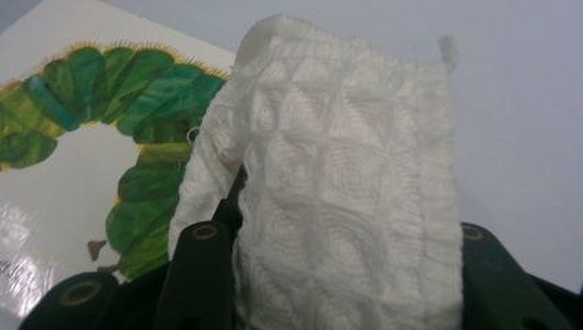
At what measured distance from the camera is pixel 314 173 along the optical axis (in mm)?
68

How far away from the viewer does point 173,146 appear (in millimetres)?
121

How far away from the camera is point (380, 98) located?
7.5 cm

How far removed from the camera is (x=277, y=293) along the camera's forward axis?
6.5 cm

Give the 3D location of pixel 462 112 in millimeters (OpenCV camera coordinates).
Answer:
(87, -27, 150)

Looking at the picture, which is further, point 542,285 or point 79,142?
point 79,142

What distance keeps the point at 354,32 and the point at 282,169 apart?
13.4 cm

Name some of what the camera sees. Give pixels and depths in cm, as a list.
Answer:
- white textured cloth (344, 200): 6.5 cm

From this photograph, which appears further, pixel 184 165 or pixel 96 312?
pixel 184 165

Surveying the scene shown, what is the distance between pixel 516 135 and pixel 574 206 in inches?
1.51

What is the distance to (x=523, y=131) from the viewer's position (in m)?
0.15

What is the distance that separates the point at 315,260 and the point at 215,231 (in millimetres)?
28

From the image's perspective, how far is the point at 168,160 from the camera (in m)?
0.12

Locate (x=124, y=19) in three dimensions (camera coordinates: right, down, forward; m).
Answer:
(-0.084, -0.074, 0.150)

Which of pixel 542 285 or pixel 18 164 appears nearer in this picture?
pixel 542 285

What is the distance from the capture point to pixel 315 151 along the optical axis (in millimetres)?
69

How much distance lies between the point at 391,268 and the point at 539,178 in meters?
0.12

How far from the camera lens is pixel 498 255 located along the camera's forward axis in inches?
2.60
